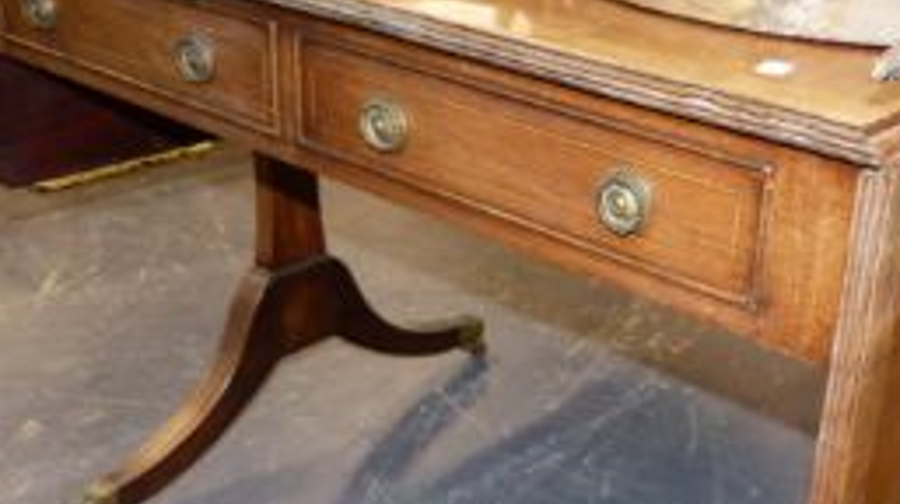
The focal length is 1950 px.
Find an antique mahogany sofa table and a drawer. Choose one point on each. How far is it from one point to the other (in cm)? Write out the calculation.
Antique mahogany sofa table: at (635, 204), depth ≈ 152.5 cm
Drawer: at (541, 162), depth ≈ 157.9 cm
Gap across the image ≈ 8.5 cm
Depth gap = 157.9 − 152.5 = 5.4 cm
Distance = √(gap across the image² + depth gap²) = √(8.5² + 5.4²) = 10.1 cm
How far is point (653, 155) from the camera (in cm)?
150.3
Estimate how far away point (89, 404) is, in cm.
276.1
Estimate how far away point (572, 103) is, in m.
1.53
